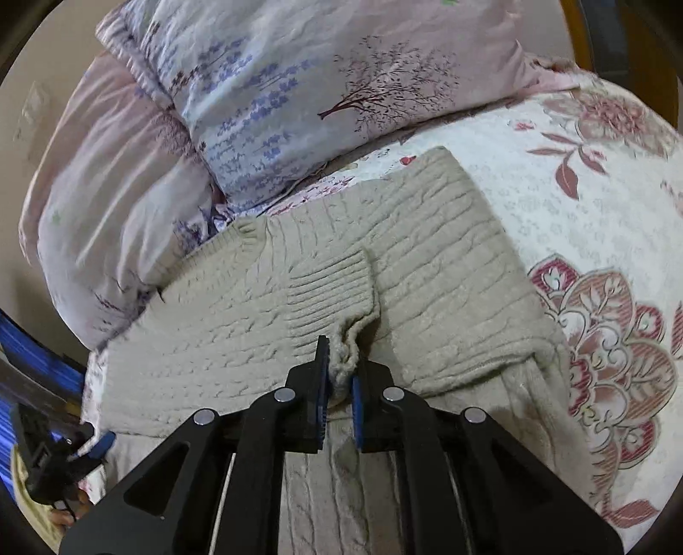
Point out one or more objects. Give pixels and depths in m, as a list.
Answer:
- ribbed sleeve cuff (328, 294): 0.137 m

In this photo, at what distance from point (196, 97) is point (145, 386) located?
0.28m

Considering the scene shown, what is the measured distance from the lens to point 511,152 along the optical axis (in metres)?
0.15

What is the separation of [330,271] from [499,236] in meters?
0.09

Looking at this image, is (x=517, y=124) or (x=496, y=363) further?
(x=517, y=124)

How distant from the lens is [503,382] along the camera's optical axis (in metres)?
0.08

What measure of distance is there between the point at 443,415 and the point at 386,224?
0.10 metres

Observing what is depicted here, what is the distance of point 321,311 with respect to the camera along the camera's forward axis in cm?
13.5

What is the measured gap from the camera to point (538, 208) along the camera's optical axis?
0.12 metres

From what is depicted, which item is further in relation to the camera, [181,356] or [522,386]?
[181,356]

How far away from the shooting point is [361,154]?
0.785 feet

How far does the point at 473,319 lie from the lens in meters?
0.09

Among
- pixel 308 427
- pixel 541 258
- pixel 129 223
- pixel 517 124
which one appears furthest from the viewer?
pixel 129 223

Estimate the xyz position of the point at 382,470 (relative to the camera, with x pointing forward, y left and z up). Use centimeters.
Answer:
(8.2, -1.6, -7.4)

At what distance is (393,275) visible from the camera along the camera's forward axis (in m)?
0.12

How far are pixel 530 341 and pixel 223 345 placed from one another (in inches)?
6.60

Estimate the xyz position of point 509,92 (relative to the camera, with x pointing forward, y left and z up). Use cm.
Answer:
(17.8, -17.4, 19.3)

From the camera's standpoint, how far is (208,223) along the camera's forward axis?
26.6cm
